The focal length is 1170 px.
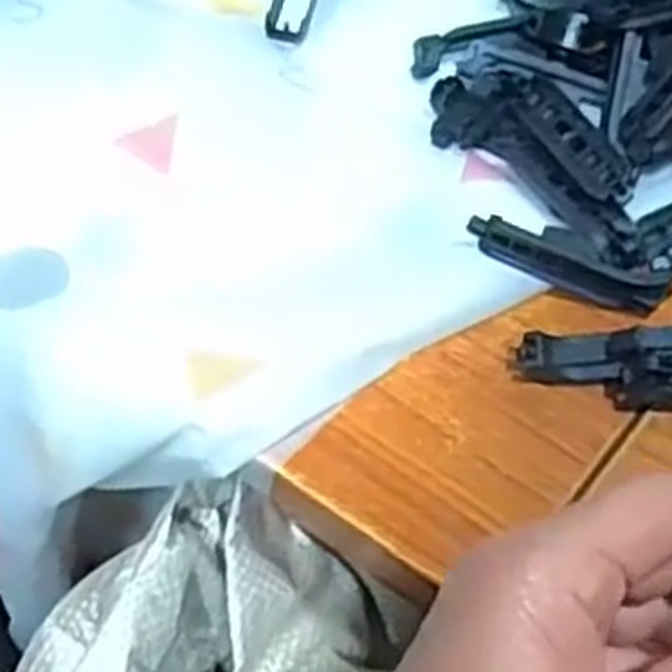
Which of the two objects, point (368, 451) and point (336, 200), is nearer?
point (368, 451)

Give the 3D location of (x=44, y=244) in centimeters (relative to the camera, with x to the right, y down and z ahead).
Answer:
(-11.0, -3.4, 44.8)

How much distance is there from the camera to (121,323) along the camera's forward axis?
43.9 centimetres

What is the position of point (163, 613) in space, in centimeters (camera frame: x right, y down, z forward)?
(-6.6, 10.6, 44.3)

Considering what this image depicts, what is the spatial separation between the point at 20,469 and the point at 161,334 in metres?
0.072

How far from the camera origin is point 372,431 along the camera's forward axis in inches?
16.18

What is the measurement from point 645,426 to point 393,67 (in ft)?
0.612

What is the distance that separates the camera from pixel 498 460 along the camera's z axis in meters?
0.399

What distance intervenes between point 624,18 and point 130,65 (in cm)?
19.3

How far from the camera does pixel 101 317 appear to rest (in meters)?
0.439

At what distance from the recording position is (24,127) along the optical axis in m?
0.464

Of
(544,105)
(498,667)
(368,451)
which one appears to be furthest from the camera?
(544,105)

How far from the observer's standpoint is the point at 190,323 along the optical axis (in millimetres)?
441

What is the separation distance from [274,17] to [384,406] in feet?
0.605

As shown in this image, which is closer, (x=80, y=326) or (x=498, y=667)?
(x=498, y=667)

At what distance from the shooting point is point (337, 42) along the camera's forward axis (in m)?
0.496

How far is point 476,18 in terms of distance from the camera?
506 mm

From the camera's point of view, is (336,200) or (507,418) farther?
(336,200)

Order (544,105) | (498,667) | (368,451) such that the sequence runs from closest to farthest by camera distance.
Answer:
1. (498,667)
2. (368,451)
3. (544,105)

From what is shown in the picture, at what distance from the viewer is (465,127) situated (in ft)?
1.501

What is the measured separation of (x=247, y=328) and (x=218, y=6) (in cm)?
14.7

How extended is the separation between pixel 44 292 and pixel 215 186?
0.076 meters

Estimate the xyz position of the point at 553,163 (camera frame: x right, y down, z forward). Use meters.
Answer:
(0.083, -0.066, 0.446)
